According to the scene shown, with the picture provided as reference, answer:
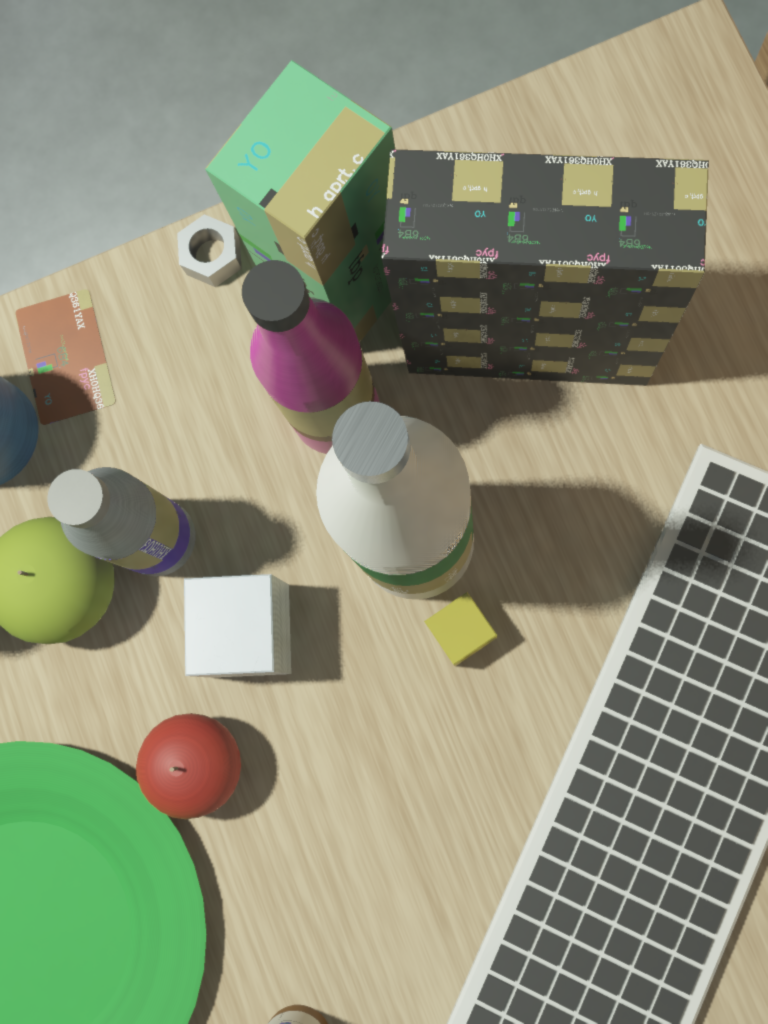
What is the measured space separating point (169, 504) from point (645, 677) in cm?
31.2

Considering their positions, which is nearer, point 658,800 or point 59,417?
point 658,800

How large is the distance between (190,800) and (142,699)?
0.092m

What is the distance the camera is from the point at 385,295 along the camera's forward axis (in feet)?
2.482

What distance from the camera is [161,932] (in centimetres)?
71.4

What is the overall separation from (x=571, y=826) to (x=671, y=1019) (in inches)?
4.82

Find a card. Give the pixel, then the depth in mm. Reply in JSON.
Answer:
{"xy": [65, 357], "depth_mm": 791}

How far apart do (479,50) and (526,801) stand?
4.245 ft

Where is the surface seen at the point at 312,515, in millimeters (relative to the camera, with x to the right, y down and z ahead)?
(-47, 2, 759)

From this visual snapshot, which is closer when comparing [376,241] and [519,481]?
[376,241]

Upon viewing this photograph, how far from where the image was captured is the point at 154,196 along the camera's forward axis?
1694 millimetres

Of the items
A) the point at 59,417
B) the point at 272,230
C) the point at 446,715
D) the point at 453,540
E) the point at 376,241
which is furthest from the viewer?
the point at 59,417

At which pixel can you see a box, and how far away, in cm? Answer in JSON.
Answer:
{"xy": [542, 262], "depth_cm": 56.0}

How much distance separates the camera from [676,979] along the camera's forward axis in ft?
2.225

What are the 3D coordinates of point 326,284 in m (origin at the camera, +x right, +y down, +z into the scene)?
(-0.032, -0.128, 0.647)

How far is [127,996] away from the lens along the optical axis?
0.713 meters

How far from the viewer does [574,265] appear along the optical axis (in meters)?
0.558

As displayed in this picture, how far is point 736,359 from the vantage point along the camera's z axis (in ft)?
2.464

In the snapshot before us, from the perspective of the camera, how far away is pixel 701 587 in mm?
713
